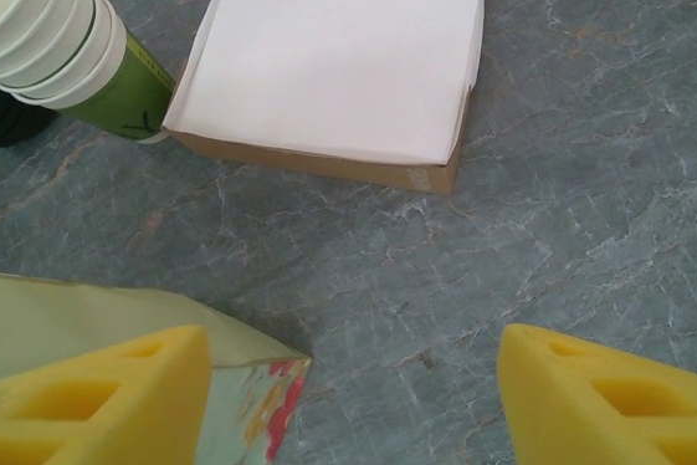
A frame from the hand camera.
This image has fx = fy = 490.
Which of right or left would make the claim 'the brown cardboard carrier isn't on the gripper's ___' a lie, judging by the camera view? right
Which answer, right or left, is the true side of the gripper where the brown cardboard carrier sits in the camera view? right
